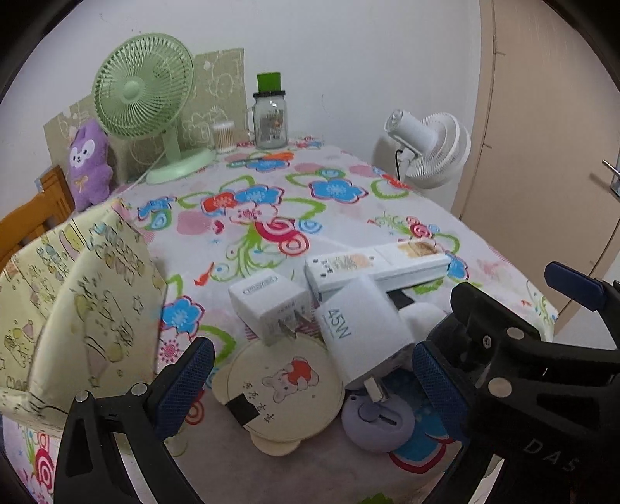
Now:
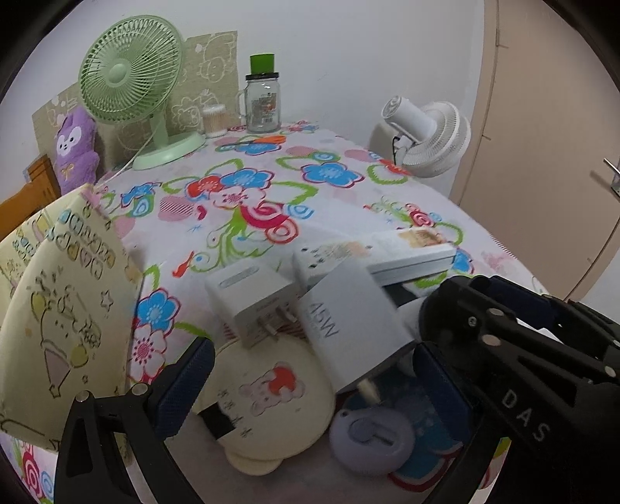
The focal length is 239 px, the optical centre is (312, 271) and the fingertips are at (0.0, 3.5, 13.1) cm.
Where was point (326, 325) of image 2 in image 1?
[341, 328]
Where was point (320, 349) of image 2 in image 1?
[333, 347]
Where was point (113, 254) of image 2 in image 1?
[142, 264]
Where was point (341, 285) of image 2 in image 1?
[350, 292]
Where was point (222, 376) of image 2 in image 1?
[246, 370]
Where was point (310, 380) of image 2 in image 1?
[324, 372]
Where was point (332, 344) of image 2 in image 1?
[344, 344]
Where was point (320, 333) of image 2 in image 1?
[335, 335]
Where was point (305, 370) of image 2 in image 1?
[319, 363]
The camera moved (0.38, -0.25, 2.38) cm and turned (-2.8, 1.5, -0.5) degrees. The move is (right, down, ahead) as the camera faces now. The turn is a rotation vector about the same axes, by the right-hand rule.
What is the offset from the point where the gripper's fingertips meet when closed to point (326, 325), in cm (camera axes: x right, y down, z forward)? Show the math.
In image 1: (341, 328)
Lens distortion: small
Without the rotation = (341, 328) rotated by (2.8, -1.5, 0.5) degrees = (334, 316)
Disparity in y = 316 - 325 = -9 px, too small to triangulate
Depth by eye ≈ 11.9 cm
Right of the camera = (x - centre x) × depth / focal length = (326 - 312) × 11.9 / 239 = 0.7 cm
Down from the camera = (y - centre y) × depth / focal length = (325 - 271) × 11.9 / 239 = 2.7 cm
Offset = (right, down, depth) - fingertips = (0.7, 2.7, 11.9) - (0.0, 3.5, 13.1) = (0.7, -0.8, -1.2) cm
Would the fingertips close on that exact spot? yes
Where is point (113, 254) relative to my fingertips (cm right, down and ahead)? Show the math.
In image 1: (142, 264)
Lens distortion: too large to triangulate
Depth by eye ≈ 12.2 cm
Right of the camera ≈ -13.8 cm
Down from the camera ≈ -1.2 cm
Offset = (right, down, depth) - fingertips = (-13.8, -1.2, 12.2) - (0.0, 3.5, 13.1) = (-13.8, -4.7, -0.9) cm
Would the fingertips close on that exact spot? no
